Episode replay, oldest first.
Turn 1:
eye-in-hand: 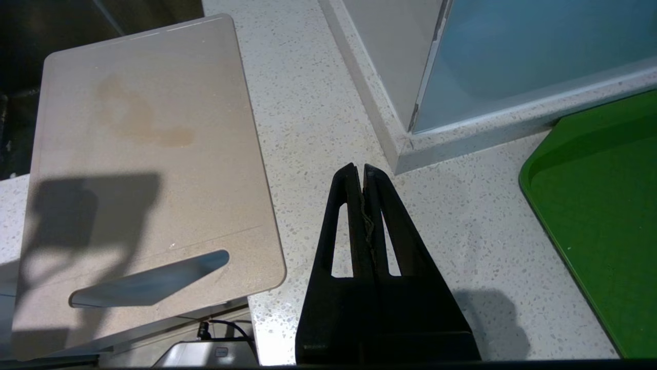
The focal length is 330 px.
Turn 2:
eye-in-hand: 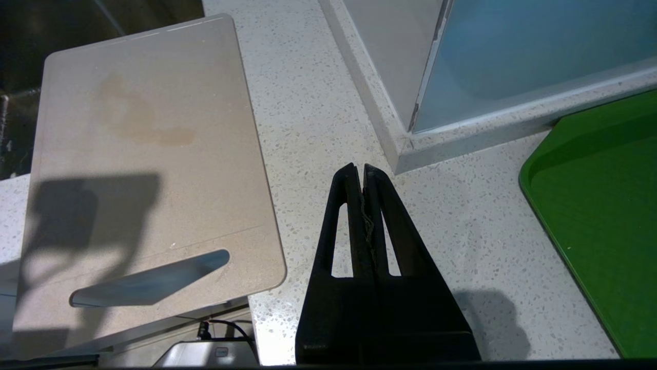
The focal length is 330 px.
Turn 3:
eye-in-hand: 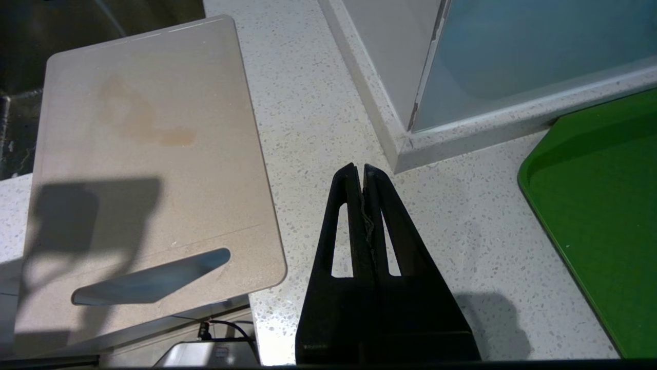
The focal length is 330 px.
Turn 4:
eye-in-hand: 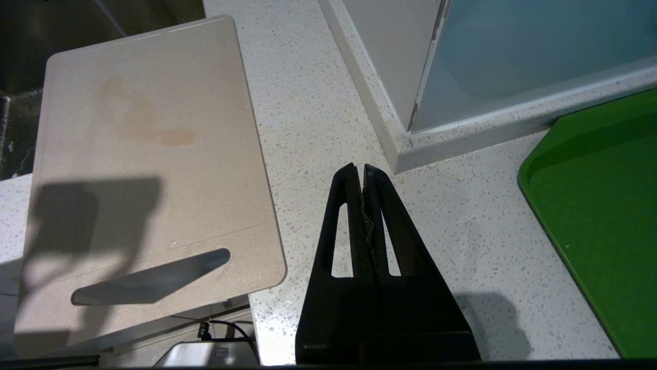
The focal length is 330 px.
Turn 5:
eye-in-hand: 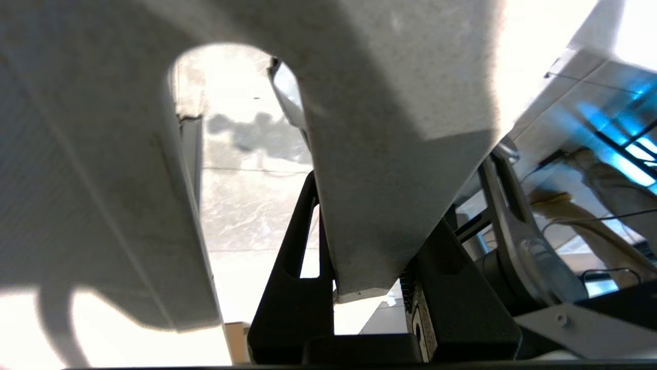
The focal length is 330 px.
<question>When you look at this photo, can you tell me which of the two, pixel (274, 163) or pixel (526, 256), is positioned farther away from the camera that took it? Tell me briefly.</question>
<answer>It's pixel (274, 163).</answer>
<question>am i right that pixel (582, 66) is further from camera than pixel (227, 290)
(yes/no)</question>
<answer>no</answer>
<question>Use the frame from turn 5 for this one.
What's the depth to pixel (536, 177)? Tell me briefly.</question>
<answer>Approximately 173.6 cm.</answer>
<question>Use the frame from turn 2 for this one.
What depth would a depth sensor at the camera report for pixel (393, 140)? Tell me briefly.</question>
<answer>34.0 cm.</answer>
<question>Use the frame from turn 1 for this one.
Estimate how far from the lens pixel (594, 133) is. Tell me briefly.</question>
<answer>Approximately 35.2 cm.</answer>
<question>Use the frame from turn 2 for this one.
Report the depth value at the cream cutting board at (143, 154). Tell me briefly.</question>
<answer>Roughly 39.8 cm.</answer>
